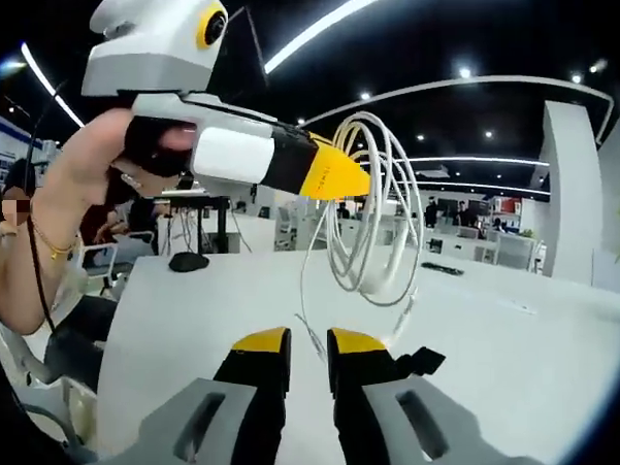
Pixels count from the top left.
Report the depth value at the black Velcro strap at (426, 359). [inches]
~7.3 inches
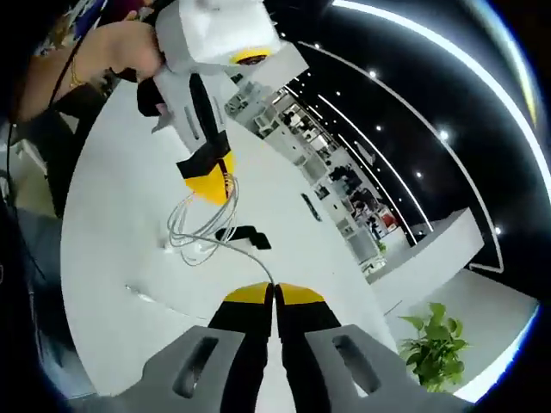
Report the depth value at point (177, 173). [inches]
~10.0 inches
